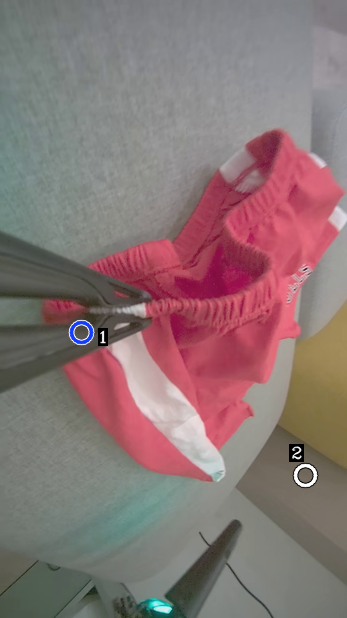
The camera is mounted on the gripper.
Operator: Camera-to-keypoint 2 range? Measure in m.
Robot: Roughly 0.698m.
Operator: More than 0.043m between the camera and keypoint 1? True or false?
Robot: True.
